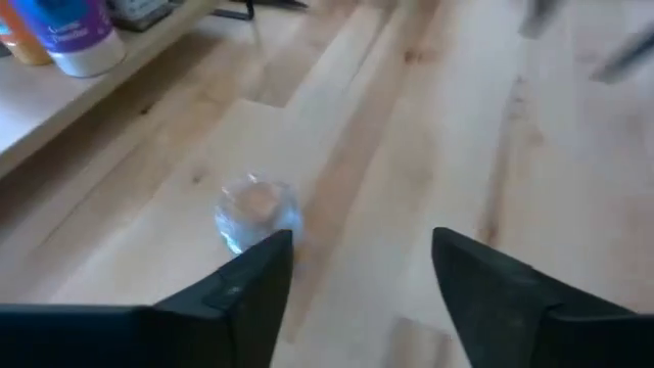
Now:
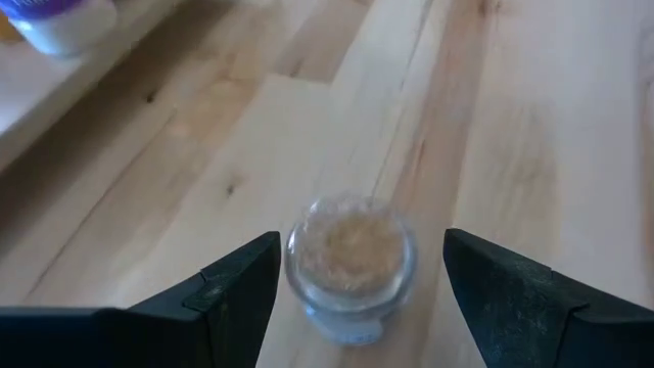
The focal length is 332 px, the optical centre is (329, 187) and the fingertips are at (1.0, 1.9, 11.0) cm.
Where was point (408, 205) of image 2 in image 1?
[321, 192]
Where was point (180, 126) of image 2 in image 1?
[164, 133]
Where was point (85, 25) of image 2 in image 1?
[101, 56]
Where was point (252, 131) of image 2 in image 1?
[220, 139]
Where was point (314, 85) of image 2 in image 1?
[271, 108]
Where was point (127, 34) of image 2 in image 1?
[131, 62]
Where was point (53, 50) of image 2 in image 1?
[76, 74]
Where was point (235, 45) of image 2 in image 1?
[214, 75]
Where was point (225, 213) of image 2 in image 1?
[191, 196]
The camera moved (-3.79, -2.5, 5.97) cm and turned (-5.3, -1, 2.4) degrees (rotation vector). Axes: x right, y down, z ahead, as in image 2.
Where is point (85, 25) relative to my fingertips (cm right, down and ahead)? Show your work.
Match in image 1: (101, 56)
Lens distortion: small
With the camera's turn undone = (101, 56) rotated by (5.3, 1, -2.4) degrees = (94, 31)
Shift in x = 94 - 85 = 9 px, too small to triangulate
Estimated depth ≈ 16.9 cm
Right of the camera ≈ -12.6 cm
Down from the camera ≈ -8.4 cm
Offset = (right, down, depth) - fingertips = (-12.6, -8.4, 16.9) - (1.0, 1.9, 11.0) = (-13.6, -10.3, 5.9) cm
Between the fingers? no
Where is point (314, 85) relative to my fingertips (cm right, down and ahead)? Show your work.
Match in image 1: (271, 108)
Lens distortion: small
With the camera's turn undone = (271, 108) rotated by (5.3, 1, -2.4) degrees = (272, 77)
Shift in x = 272 - 314 = -42 px
Pixels from centre = 272 - 329 = -57 px
Depth = (focal length * move right - pixels from centre * move ahead) / shift = (332 * (-3.79) - (-57) * 5.97) / (-42) = (-1258.28 - (-340.29)) / (-42) = -917.99 / (-42) = 21.9 cm
Right of the camera = (x - centre x) * depth / focal length = (314 - 329) * 21.9 / 332 = -1.0 cm
Down from the camera = (y - centre y) * depth / focal length = (85 - 187) * 21.9 / 332 = -6.7 cm
Offset = (right, down, depth) - fingertips = (-1.0, -6.7, 21.9) - (1.0, 1.9, 11.0) = (-2.0, -8.6, 10.9) cm
Between the fingers? no
